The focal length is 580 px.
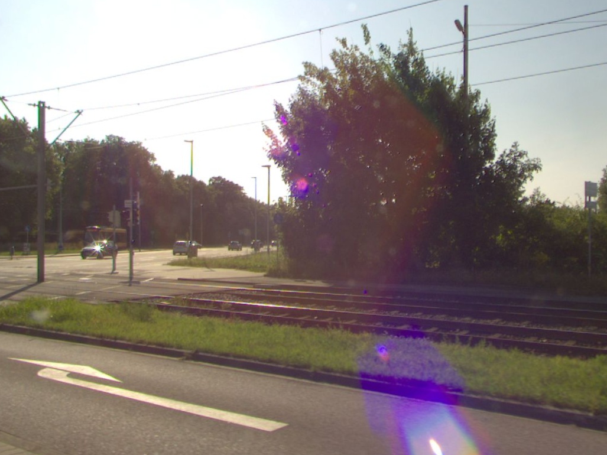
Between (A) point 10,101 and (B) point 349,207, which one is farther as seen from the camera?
(B) point 349,207

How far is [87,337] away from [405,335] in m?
5.46

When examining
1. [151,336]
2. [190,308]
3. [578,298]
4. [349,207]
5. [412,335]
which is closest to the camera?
[151,336]

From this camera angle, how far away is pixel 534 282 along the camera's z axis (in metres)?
20.8

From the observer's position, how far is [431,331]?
1156 cm

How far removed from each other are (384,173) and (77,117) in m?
13.7

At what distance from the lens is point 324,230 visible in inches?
1106

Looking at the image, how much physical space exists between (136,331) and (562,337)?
745 centimetres

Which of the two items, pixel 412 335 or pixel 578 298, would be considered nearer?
pixel 412 335

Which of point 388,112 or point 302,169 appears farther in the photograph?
point 302,169

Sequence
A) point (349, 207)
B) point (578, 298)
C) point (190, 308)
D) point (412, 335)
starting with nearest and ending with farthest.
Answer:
1. point (412, 335)
2. point (190, 308)
3. point (578, 298)
4. point (349, 207)

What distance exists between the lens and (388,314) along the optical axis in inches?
552

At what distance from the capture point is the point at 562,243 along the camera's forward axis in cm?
2155

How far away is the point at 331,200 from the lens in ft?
90.6

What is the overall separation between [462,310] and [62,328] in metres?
8.60

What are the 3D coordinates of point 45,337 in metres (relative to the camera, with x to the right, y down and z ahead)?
(-4.23, 1.74, 9.78)

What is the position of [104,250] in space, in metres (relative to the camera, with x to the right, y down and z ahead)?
(-18.06, 2.05, 54.09)

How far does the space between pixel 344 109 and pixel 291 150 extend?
314cm

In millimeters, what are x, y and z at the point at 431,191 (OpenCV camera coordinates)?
(5622, -1490, 25070)

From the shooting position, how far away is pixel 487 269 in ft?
75.9

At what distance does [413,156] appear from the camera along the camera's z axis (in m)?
24.0

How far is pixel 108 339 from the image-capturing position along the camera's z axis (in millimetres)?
9010

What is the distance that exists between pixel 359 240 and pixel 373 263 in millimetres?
1226
